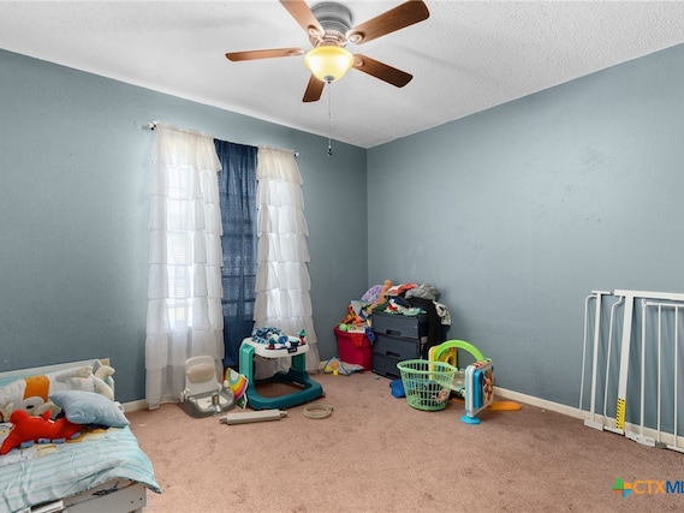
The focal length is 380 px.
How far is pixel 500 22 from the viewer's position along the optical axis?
7.35 ft

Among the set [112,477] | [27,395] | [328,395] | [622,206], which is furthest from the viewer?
[328,395]

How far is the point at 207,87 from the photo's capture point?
9.92ft

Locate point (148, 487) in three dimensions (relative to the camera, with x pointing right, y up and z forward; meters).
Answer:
(-0.78, -0.93, 1.52)

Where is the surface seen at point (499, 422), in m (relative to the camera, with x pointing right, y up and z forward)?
(1.15, -1.21, 2.83)

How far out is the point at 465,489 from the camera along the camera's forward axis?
6.43 ft

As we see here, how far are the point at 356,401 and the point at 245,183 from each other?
2190mm

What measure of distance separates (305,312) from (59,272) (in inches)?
83.7

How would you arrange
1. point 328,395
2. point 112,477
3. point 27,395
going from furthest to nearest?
point 328,395 → point 27,395 → point 112,477

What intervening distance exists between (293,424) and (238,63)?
8.49ft

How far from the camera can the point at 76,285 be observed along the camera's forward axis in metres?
2.69

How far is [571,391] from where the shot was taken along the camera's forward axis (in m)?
2.98

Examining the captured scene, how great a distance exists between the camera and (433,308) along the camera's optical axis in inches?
145

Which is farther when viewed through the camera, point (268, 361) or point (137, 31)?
point (268, 361)

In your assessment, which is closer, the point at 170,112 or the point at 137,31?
the point at 137,31

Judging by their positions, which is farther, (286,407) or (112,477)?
(286,407)

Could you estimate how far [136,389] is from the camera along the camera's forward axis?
2952mm

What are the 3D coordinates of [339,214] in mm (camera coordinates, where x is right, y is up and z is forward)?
(-33, 485, 4400)

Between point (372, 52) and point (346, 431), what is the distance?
2.57 metres

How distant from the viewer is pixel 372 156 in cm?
466

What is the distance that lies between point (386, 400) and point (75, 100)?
10.9ft

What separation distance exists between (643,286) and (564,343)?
68 cm

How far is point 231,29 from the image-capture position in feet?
7.44
